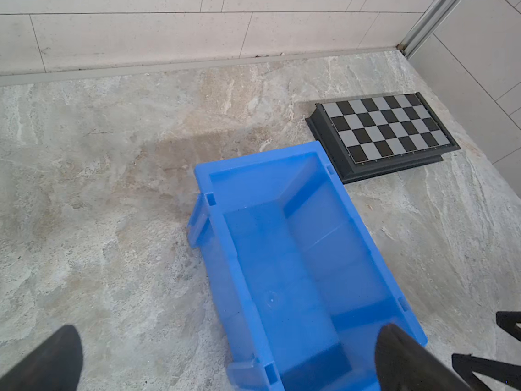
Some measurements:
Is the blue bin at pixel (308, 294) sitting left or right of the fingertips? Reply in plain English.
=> To center on the blue bin at pixel (308, 294), the arm must translate right.
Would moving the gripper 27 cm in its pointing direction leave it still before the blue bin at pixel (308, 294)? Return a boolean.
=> false
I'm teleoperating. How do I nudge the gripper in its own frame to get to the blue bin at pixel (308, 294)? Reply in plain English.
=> Measured from the fingertips in the gripper's own frame, the blue bin at pixel (308, 294) lies 9.0 cm to the right, 23.3 cm down and 20.3 cm forward.
